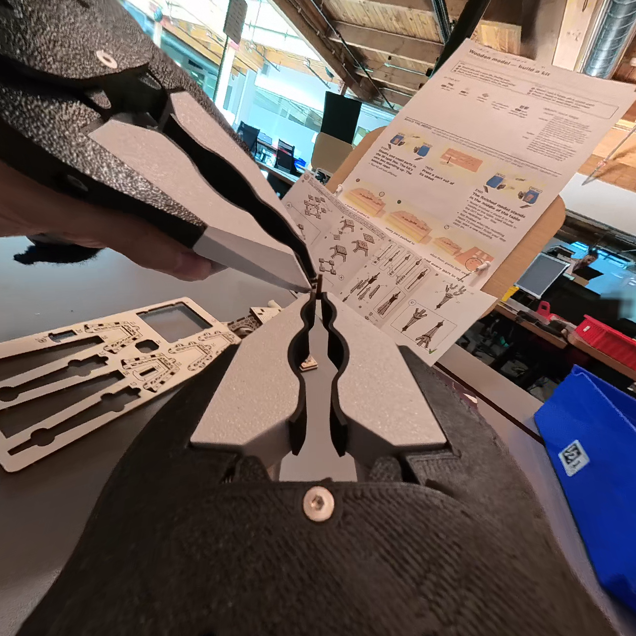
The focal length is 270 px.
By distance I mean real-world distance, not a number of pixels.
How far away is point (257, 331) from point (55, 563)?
13.0 centimetres

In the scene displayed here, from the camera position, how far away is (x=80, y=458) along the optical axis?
0.469 ft

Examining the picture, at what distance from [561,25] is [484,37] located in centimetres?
202.6

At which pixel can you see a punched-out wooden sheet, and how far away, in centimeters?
(103, 361), 19.4 centimeters

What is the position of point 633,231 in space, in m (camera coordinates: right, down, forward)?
(5.690, -1.561, 4.807)

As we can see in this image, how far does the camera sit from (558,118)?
40.5cm

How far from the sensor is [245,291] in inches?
14.64

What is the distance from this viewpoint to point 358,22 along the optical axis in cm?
497.0

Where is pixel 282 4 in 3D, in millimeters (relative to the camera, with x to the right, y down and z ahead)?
(-607, -5395, 4592)

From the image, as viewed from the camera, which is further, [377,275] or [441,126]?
[441,126]

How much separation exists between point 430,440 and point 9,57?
0.479 ft

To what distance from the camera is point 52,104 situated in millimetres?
78

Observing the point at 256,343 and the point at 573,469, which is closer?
the point at 256,343

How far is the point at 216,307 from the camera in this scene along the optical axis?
311 millimetres

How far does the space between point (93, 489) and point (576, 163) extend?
0.613m

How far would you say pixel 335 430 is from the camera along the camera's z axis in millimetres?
75

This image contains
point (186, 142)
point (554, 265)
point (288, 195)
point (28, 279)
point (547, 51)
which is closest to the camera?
point (186, 142)

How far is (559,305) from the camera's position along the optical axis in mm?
2185
